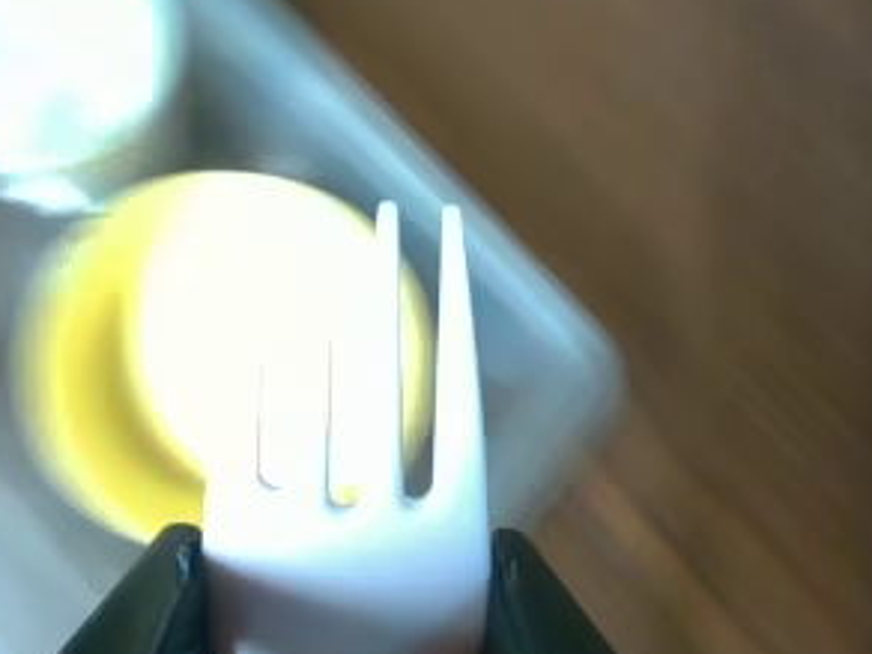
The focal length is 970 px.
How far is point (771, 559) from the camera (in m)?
0.358
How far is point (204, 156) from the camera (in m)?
0.382
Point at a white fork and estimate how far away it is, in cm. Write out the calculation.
Position in the image: (347, 583)
Opposite edges: (207, 498), (485, 498)
Span in pixels = 485 − 207 = 278 px
Real span ≈ 2.6 cm
Distance = focal length × real span ÷ span in pixels = 970 × 2.6 ÷ 278 = 9.1 cm
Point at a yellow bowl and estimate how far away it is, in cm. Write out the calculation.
Position in the image: (147, 288)
Opposite edges: (57, 483), (279, 179)
Span in pixels = √((279 − 57)² + (483 − 179)²) = 376 px
Real span ≈ 11.9 cm
Distance = focal length × real span ÷ span in pixels = 970 × 11.9 ÷ 376 = 30.7 cm
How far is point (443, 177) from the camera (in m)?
0.383
